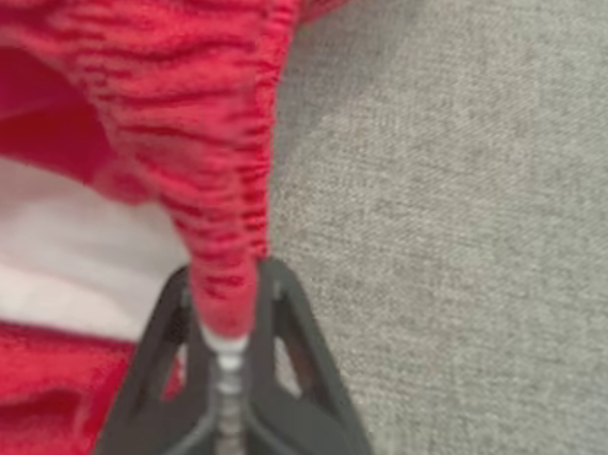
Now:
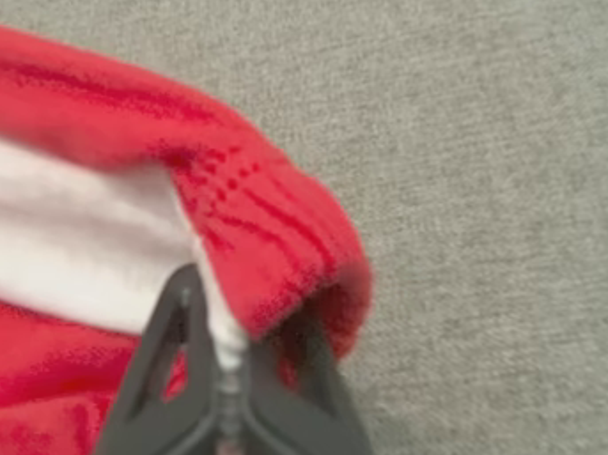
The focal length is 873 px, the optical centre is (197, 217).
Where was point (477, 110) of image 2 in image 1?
[459, 47]
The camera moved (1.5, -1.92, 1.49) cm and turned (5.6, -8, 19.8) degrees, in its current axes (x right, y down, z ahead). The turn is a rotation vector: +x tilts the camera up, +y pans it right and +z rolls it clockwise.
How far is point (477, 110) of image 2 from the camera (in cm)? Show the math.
Same point in image 1: (459, 47)
Lens distortion: small
Without the rotation = (459, 47) rotated by (-5.6, 8, -19.8) degrees = (527, 25)
Shift in y = 25 - 110 = -85 px
Pixels from centre = 25 - 217 = -192 px
Depth = (focal length * move down - pixels from centre * move ahead) / shift = (873 * (-1.92) - (-192) * 1.49) / (-85) = (-1676.16 - (-286.08)) / (-85) = -1390.08 / (-85) = 16.4 cm
